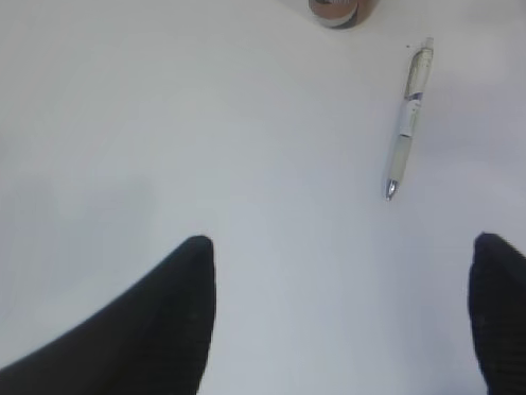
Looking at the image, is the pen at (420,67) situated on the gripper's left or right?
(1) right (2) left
1
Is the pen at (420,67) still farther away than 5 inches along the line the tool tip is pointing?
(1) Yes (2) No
1
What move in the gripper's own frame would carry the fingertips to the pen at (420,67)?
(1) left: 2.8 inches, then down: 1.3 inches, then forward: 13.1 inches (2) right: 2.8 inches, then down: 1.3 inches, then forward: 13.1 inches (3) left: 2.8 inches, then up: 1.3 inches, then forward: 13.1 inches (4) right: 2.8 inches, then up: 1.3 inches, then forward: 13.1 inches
2
